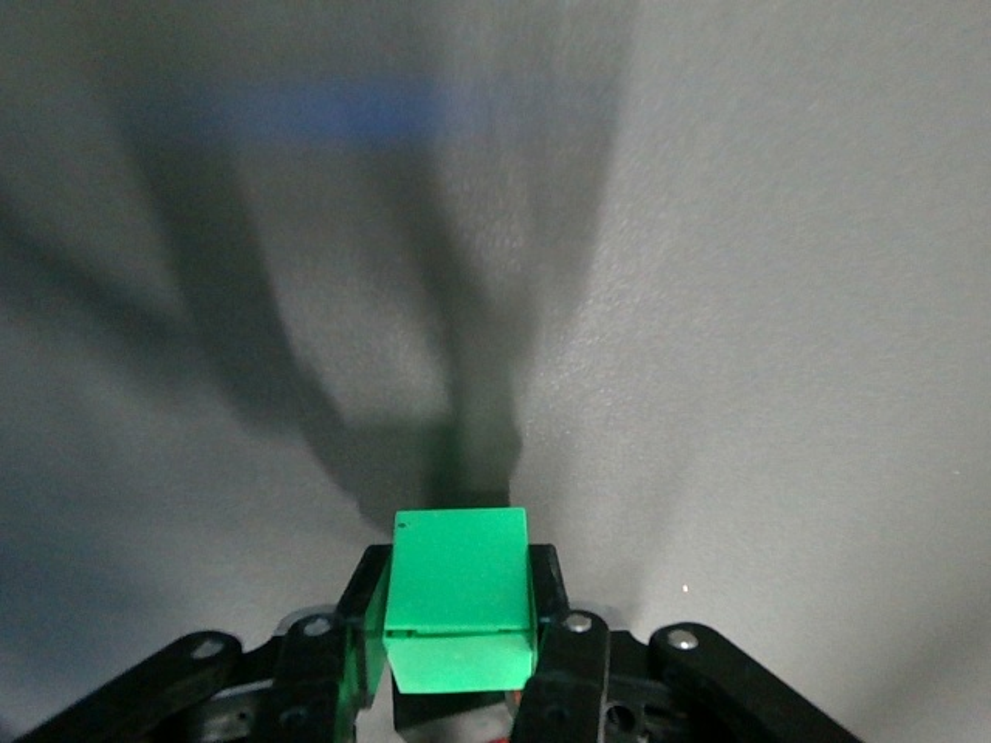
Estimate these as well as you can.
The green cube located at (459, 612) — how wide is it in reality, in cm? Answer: Just about 3.2 centimeters.
